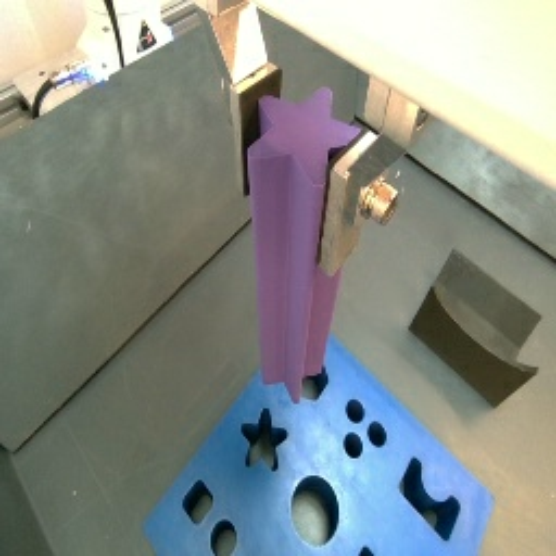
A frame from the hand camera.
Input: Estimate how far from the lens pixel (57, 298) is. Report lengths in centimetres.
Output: 36.7 cm
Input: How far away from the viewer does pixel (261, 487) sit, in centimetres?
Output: 30.5 cm
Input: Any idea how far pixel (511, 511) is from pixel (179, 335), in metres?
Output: 0.392 m
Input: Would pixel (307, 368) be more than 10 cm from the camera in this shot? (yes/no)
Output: yes
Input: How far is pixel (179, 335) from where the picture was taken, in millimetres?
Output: 425 mm
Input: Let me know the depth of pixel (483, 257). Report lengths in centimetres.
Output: 50.1 cm
